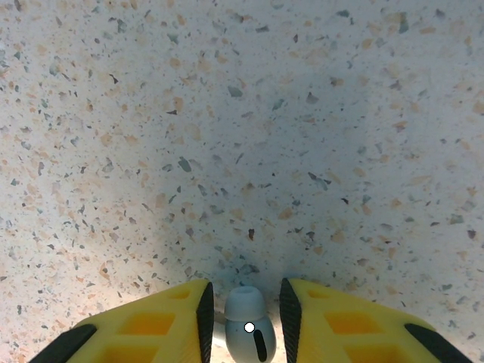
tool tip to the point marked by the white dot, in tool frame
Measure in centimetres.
Right 0.0 cm, down 0.1 cm, back 1.1 cm.
